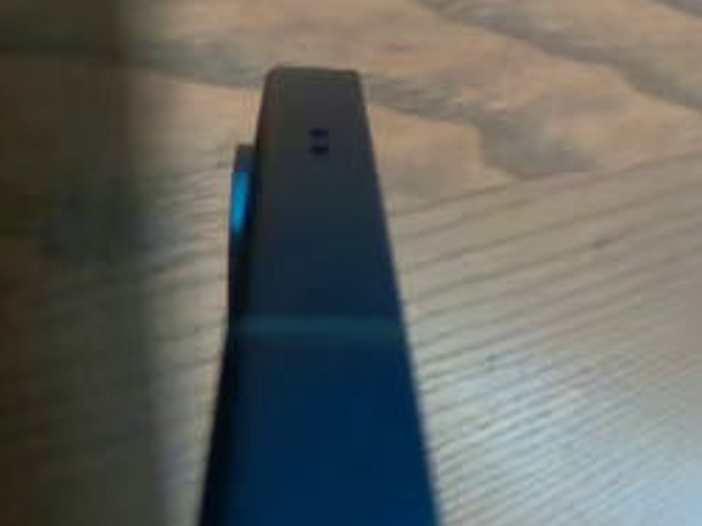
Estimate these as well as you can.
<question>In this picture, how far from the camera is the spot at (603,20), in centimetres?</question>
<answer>roughly 16.6 centimetres</answer>
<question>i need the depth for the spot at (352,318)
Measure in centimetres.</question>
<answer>roughly 6.9 centimetres</answer>
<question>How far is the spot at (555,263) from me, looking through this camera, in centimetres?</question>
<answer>roughly 18.0 centimetres</answer>
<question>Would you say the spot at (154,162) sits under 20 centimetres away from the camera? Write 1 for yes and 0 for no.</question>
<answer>1</answer>
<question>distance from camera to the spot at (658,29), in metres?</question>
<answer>roughly 0.181 metres</answer>
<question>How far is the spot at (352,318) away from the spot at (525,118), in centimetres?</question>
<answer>roughly 9.7 centimetres</answer>
